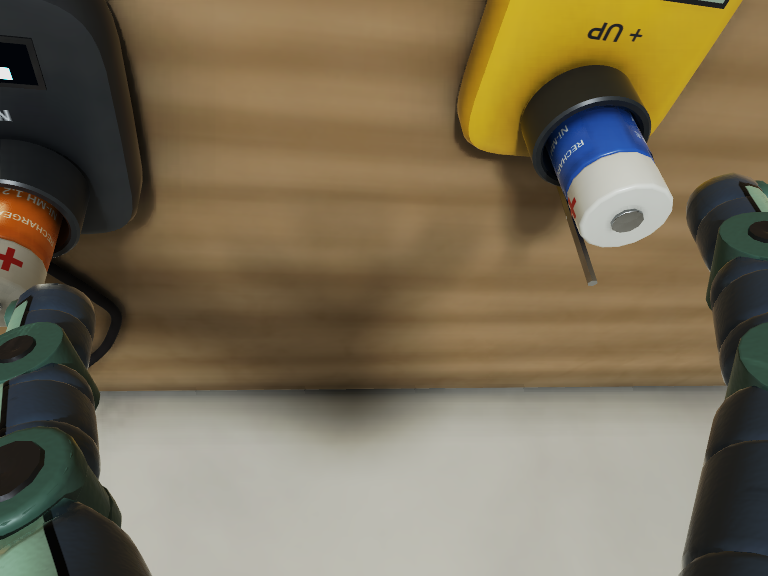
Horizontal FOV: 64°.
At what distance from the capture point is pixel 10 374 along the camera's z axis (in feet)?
0.241

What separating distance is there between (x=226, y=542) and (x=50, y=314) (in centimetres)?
36.7

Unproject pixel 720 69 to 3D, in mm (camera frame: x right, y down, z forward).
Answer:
(149, -97, 273)

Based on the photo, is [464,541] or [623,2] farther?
[464,541]

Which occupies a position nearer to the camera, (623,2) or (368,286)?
(623,2)

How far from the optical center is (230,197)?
1.005 feet

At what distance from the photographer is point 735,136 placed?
0.307m

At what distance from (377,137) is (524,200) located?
93 millimetres

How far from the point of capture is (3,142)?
9.09 inches

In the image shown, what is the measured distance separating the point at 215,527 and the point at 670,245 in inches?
13.50

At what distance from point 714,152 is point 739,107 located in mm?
28

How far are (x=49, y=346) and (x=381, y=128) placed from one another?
0.731 feet

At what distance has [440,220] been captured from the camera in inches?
13.22

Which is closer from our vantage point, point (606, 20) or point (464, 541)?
point (606, 20)

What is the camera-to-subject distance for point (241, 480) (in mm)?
432

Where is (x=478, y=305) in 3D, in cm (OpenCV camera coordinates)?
(6.2, 1.2, 40.8)

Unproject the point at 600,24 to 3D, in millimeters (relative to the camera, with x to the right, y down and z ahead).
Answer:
(79, -96, 225)

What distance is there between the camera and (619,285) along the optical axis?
405 mm

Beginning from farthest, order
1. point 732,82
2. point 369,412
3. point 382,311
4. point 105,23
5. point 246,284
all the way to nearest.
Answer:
point 369,412, point 382,311, point 246,284, point 732,82, point 105,23

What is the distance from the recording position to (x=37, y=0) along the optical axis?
196 mm

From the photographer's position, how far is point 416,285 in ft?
1.255

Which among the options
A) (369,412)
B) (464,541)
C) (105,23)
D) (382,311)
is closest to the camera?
(105,23)

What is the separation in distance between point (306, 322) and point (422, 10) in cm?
22.0
